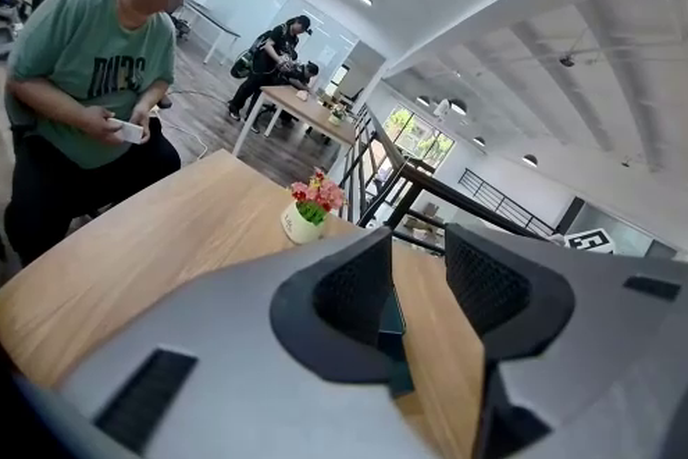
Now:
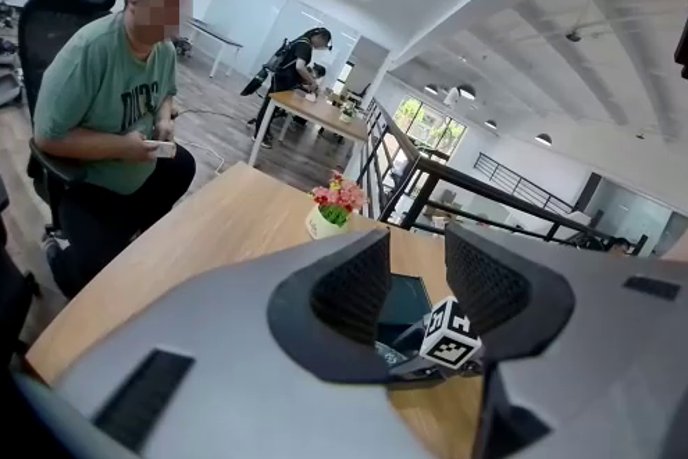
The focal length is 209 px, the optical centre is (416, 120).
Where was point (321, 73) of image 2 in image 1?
[314, 71]
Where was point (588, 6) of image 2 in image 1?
[584, 33]
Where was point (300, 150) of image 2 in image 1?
[286, 148]
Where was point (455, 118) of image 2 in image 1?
[444, 132]
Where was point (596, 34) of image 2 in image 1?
[590, 60]
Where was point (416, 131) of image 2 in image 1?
[404, 141]
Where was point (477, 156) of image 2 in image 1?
[463, 171]
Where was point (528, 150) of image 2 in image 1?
[514, 170]
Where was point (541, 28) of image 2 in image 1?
[536, 51]
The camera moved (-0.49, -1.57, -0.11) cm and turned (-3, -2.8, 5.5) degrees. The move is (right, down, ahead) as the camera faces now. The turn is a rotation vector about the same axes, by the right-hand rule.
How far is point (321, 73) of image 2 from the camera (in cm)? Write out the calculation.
Same point in image 1: (314, 71)
Lens distortion: small
Without the rotation = (314, 71) rotated by (3, 2.8, -5.5) degrees = (321, 70)
Shift in y = 70 - 73 = -3 px, too small to triangulate
Depth by eye: about 327.5 cm
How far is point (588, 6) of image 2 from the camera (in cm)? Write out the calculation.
Same point in image 1: (584, 33)
Lens distortion: too large to triangulate
Depth by eye: about 218.2 cm
